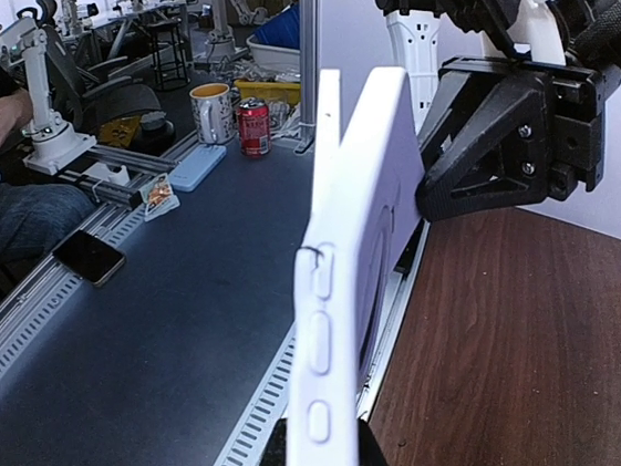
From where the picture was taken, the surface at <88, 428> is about 34.3 cm away.
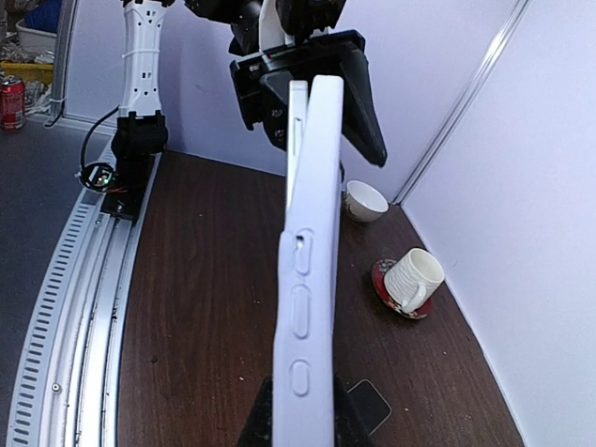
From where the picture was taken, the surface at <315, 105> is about 10.2 cm away.
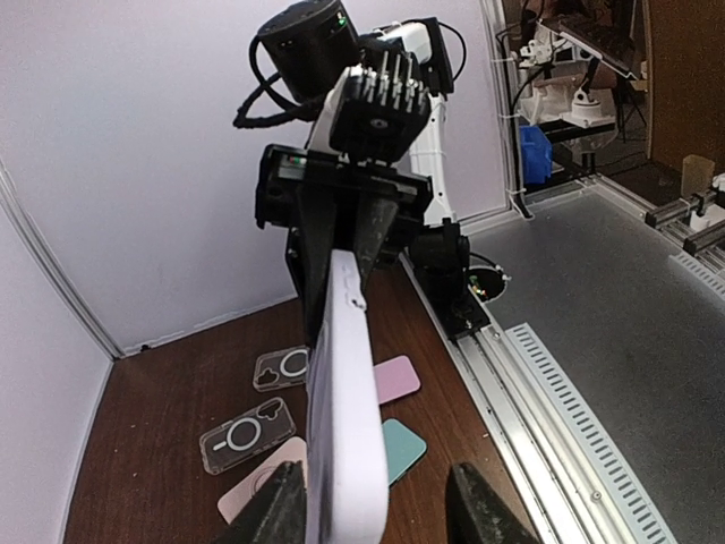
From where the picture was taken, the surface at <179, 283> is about 75.1 cm away.
